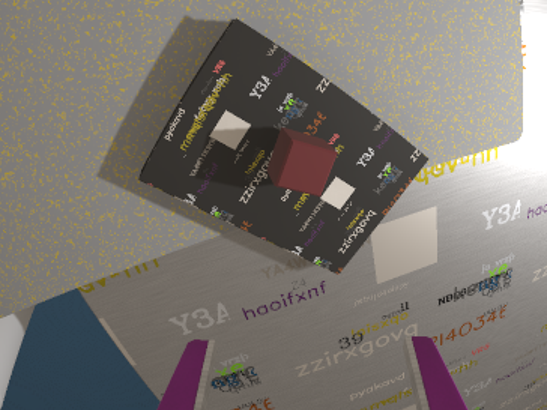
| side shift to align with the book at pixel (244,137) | Left 1.6 inches |
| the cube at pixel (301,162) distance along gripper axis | 5.5 inches |
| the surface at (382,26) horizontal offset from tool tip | Right 2.1 inches |
